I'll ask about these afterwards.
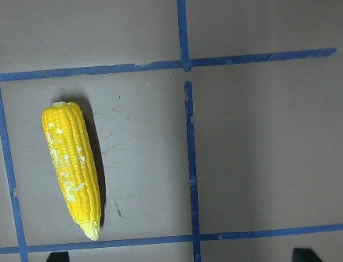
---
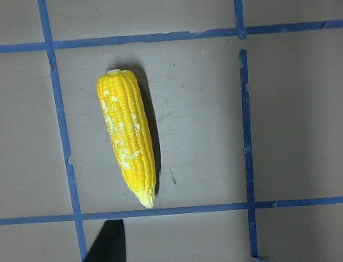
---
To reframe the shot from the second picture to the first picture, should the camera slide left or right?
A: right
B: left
A
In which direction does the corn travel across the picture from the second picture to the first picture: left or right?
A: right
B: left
B
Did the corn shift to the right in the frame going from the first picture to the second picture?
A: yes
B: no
A
